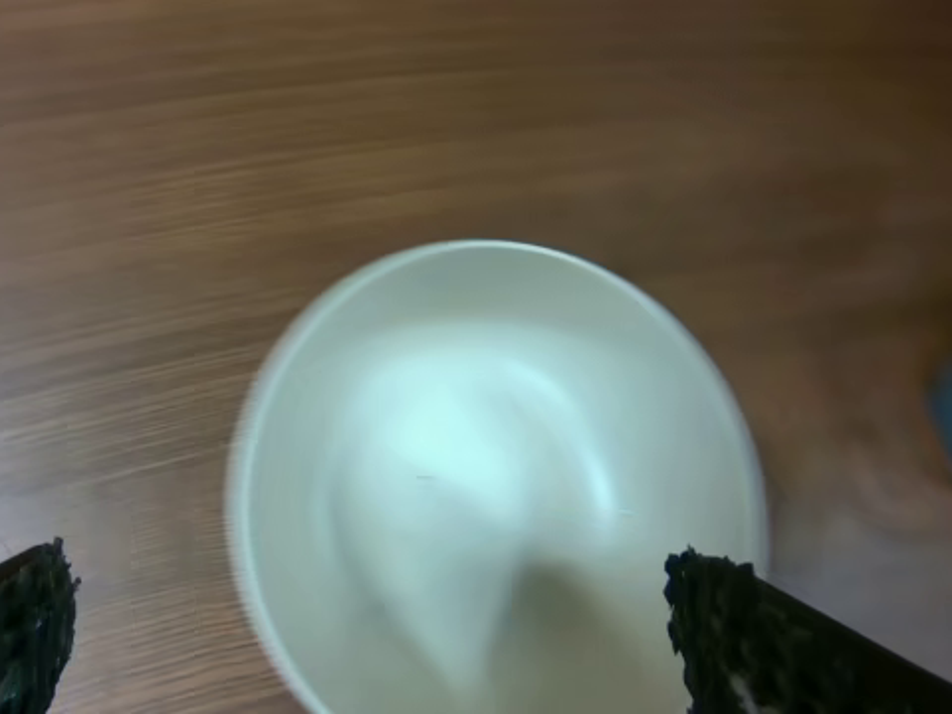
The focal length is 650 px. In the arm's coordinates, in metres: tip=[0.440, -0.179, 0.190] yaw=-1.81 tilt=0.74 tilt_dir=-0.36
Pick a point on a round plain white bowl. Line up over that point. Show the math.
Round plain white bowl: at (492, 439)
Spot straight below the gripper: (337, 560)
Gap right in the image ≈ 0.066 m
Gap up in the image ≈ 0.050 m
Image right, in the arm's axes = (cos(yaw), sin(yaw)) = (cos(-1.81), sin(-1.81)) = (-0.237, -0.972)
Image up, in the arm's axes = (-sin(yaw), cos(yaw)) = (0.972, -0.237)
Move = gap right × image right + gap up × image up = 0.066 × (-0.237, -0.972) + 0.050 × (0.972, -0.237) = (0.033, -0.076) m
New position = tip + move = (0.440, -0.179) + (0.033, -0.076) = (0.473, -0.255) m
Length of the move = √(0.033² + (-0.076)²) = 0.083 m
Lined up already (within 0.02 m)? 0.083 ≥ 0.02, so no
